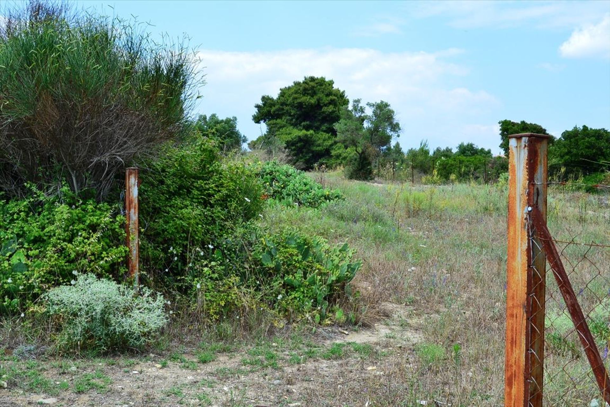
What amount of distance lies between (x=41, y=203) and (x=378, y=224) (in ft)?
20.2

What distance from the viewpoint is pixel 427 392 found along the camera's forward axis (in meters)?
4.05

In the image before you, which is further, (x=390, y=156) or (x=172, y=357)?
(x=390, y=156)

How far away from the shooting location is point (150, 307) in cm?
533

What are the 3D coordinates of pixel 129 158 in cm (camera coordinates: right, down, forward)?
(-190, -48, 626)

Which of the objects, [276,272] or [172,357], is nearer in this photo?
[172,357]

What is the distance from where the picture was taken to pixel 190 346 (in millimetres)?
5426

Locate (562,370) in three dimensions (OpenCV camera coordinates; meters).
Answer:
(1.81, 1.18, 4.09)

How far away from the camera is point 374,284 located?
7.23m

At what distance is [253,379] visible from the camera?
181 inches

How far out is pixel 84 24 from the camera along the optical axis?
251 inches

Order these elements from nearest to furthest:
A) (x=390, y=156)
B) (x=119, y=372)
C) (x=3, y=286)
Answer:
(x=119, y=372) → (x=3, y=286) → (x=390, y=156)

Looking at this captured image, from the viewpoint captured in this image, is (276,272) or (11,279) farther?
(276,272)

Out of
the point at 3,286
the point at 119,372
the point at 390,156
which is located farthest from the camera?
the point at 390,156

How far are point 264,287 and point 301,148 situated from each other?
29.4 metres

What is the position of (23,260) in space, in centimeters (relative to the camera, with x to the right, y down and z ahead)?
(-273, 56, 564)

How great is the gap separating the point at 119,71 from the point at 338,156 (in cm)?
2686

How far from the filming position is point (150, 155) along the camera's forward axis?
640 centimetres

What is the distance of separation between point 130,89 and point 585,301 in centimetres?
542

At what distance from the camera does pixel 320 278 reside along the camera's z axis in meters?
6.47

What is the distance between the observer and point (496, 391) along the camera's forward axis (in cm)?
394

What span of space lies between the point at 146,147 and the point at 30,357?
240 centimetres

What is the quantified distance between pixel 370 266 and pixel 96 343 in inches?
152
